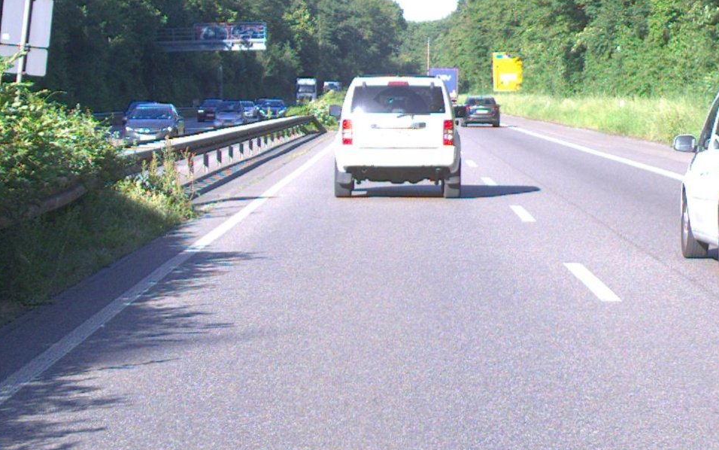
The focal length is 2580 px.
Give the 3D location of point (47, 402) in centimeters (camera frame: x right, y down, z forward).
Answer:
(-149, 84, 1241)

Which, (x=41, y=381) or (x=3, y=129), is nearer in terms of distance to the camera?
(x=41, y=381)

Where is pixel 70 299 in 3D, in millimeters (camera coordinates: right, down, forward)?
(-2033, 523, 18245)

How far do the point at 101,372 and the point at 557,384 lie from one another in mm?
2454

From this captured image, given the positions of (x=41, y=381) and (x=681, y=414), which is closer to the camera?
(x=681, y=414)

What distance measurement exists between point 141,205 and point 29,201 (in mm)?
10118

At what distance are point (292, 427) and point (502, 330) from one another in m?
4.69

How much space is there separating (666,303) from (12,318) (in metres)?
4.72

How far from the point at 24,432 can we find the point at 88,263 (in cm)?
946

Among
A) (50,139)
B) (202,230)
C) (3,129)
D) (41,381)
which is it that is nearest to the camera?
(41,381)

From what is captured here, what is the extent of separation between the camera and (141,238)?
24.4 metres

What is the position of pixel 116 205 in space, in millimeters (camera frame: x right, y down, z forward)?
(-2513, -202, 26843)

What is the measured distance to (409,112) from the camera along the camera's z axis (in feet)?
117

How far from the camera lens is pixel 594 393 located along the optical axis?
42.7ft

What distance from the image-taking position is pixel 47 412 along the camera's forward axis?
12031 millimetres

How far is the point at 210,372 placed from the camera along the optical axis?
44.9ft

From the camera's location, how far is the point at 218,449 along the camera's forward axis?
11.0 meters

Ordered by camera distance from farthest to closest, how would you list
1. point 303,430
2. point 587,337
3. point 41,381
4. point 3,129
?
point 3,129
point 587,337
point 41,381
point 303,430

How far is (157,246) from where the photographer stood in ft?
79.3

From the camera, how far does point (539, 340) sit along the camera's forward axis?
51.1 ft

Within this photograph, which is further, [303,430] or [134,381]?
[134,381]

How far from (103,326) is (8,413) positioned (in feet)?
14.4

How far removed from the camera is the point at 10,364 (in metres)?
14.1
